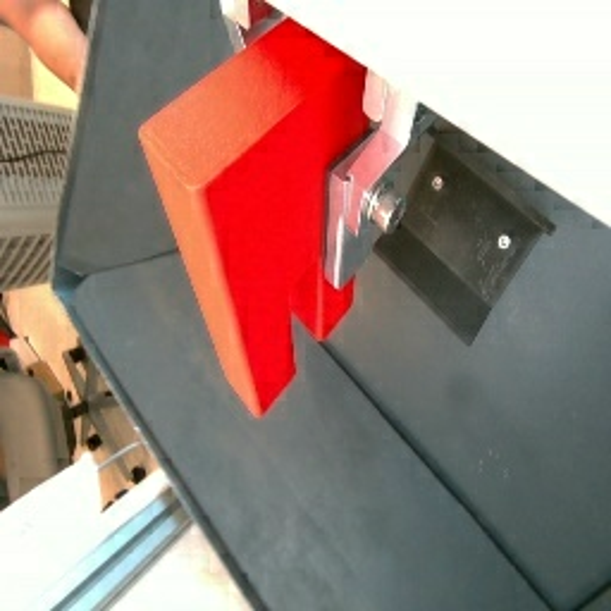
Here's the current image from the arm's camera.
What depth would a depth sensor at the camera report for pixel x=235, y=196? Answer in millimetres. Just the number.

93

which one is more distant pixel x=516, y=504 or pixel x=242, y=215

pixel x=516, y=504

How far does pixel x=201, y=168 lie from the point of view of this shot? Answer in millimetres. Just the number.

88

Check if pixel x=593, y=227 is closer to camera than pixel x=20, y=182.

yes

